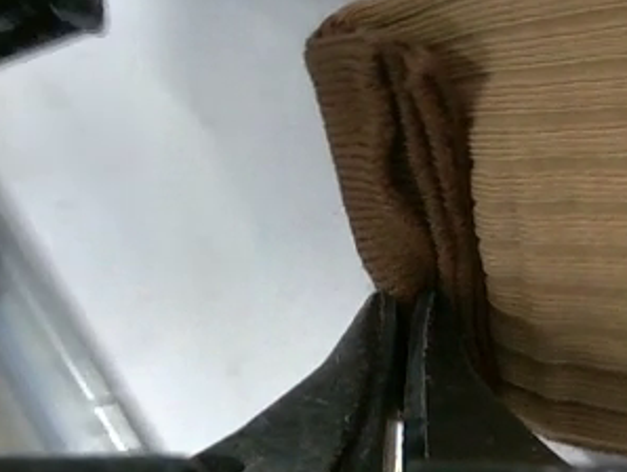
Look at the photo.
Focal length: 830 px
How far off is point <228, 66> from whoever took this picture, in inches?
7.6 in
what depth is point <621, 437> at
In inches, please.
4.7 in
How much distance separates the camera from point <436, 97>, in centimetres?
12.7 cm
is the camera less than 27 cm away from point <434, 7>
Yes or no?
yes
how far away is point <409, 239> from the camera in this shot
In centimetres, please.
13.6 cm
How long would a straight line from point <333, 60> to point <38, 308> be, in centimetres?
24.7 cm
